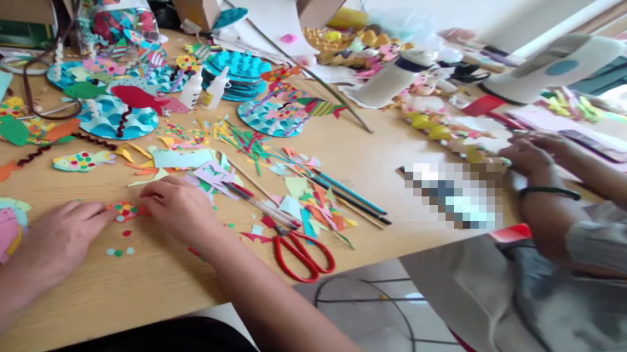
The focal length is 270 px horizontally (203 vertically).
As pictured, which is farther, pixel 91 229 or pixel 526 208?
pixel 526 208

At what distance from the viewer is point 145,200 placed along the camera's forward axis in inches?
11.05

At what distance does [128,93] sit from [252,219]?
29.1 cm

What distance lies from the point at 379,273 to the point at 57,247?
136.9 centimetres

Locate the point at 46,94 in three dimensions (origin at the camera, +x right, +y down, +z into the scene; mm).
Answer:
(-419, -183, 303)

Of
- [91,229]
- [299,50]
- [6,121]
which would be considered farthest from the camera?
[299,50]

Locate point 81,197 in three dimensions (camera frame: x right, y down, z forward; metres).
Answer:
(-0.270, 0.042, 0.253)

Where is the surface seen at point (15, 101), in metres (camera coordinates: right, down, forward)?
(-0.427, -0.151, 0.255)

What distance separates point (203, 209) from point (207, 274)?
0.333 ft

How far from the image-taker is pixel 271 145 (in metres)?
0.519

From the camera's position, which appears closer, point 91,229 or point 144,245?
point 91,229

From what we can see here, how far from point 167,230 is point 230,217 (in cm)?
11.3

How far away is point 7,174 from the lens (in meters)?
0.212

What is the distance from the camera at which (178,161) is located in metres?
0.367

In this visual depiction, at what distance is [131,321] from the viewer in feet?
0.716

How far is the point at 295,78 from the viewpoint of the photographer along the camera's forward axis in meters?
0.790

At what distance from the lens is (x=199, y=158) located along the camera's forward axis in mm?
396

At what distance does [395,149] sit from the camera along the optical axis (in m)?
0.730

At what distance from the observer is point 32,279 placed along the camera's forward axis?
155 millimetres

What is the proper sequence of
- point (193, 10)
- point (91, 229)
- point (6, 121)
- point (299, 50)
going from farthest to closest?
point (299, 50) → point (193, 10) → point (6, 121) → point (91, 229)

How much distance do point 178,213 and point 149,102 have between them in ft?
0.699

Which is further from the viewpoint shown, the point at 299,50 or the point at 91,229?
the point at 299,50

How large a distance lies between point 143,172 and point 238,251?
195 mm
